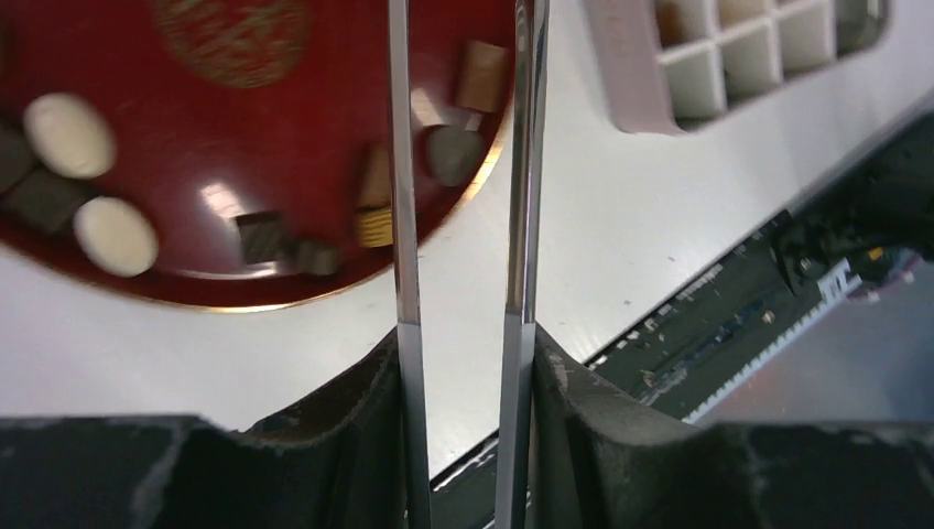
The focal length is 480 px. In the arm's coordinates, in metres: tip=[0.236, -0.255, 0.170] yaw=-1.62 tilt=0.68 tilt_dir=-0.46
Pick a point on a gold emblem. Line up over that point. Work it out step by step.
Gold emblem: pixel (235, 39)
Going straight down, the gripper lands at: (391, 232)
Gap right in the picture ≈ -0.075 m
Gap up in the picture ≈ 0.105 m
Picture right, in the arm's axes = (cos(yaw), sin(yaw)) = (cos(-1.62), sin(-1.62)) = (-0.049, -0.999)
Picture up, in the arm's axes = (-sin(yaw), cos(yaw)) = (0.999, -0.049)
Move = gap right × picture right + gap up × picture up = -0.075 × (-0.049, -0.999) + 0.105 × (0.999, -0.049) = (0.109, 0.070) m
New position = tip + move = (0.236, -0.255) + (0.109, 0.070) = (0.345, -0.185) m
Distance to move = √(0.109² + 0.070²) = 0.130 m
Lined up already (within 0.02 m)? 0.130 ≥ 0.02, so no
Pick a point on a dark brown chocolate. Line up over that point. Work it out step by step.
Dark brown chocolate: pixel (18, 159)
Going straight down, the gripper lands at: (391, 232)
Gap right in the picture ≈ -0.168 m
Gap up in the picture ≈ 0.048 m
Picture right, in the arm's axes = (cos(yaw), sin(yaw)) = (cos(-1.62), sin(-1.62)) = (-0.049, -0.999)
Picture up, in the arm's axes = (-sin(yaw), cos(yaw)) = (0.999, -0.049)
Move = gap right × picture right + gap up × picture up = -0.168 × (-0.049, -0.999) + 0.048 × (0.999, -0.049) = (0.056, 0.165) m
New position = tip + move = (0.236, -0.255) + (0.056, 0.165) = (0.292, -0.090) m
Distance to move = √(0.056² + 0.165²) = 0.174 m
Lined up already (within 0.02 m)? 0.174 ≥ 0.02, so no
